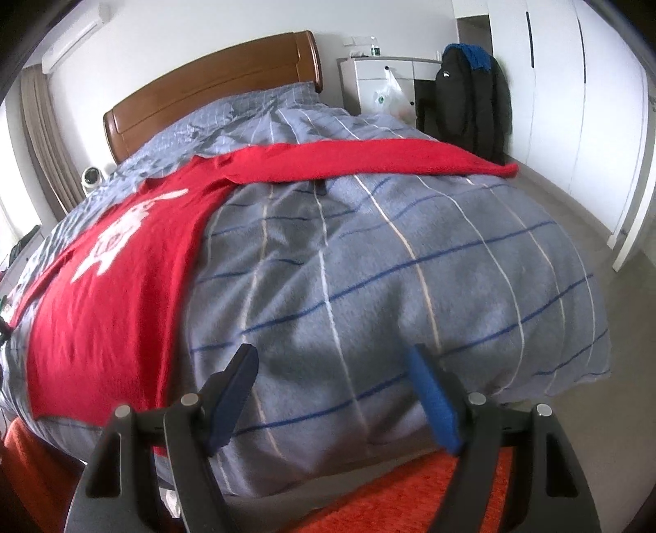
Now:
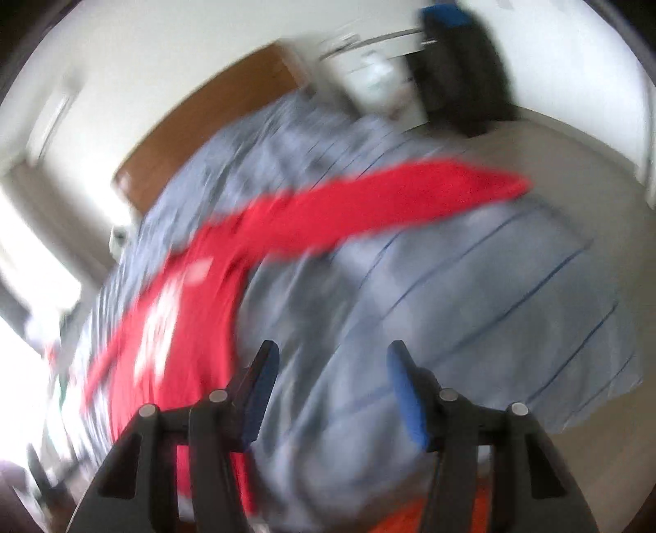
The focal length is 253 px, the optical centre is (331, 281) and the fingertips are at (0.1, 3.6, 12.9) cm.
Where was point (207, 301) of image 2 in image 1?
[175, 213]
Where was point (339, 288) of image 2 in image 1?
[327, 210]
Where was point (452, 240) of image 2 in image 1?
[447, 187]
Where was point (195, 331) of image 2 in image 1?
[155, 235]
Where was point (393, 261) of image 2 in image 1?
[389, 190]
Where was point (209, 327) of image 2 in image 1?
[172, 232]
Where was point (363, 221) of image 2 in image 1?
[361, 165]
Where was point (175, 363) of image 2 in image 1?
[124, 261]
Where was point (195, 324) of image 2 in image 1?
[156, 230]
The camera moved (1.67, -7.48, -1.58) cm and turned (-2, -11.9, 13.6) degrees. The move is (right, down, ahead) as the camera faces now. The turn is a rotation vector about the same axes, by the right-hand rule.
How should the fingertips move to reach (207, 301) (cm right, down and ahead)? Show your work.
Same point in image 1: (175, 213)
Lens distortion: too large to triangulate
Depth ≈ 29.1 cm
Right of the camera ≈ -15.8 cm
Down from the camera ≈ 2.5 cm
Offset = (right, down, depth) - fingertips = (-15.8, 2.5, 29.1) - (0.1, 3.6, 12.9) = (-15.9, -1.1, 16.2) cm
Is that point where the fingertips would close? no
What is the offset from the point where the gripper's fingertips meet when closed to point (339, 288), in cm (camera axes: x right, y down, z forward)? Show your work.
Same point in image 1: (327, 210)
Lens distortion: small
Corrected for the turn = (327, 210) rotated by (2, 11.9, -13.6) degrees = (362, 196)
Parallax in y = 196 - 288 = -92 px
Pixels from centre = 196 - 281 = -85 px
Depth = (focal length · move down - pixels from centre · move ahead) / parallax = (253 · (-7.48) - (-85) · (-1.58)) / (-92) = (-1892.44 - 134.3) / (-92) = -2026.74 / (-92) = 22.0 cm
Right of the camera = (x - centre x) · depth / focal length = (339 - 331) · 22.0 / 253 = 0.7 cm
Down from the camera = (y - centre y) · depth / focal length = (288 - 281) · 22.0 / 253 = 0.6 cm
Offset = (right, down, depth) - fingertips = (0.7, 0.6, 22.0) - (0.1, 3.6, 12.9) = (0.6, -3.0, 9.1) cm
Is that point where the fingertips would close? no
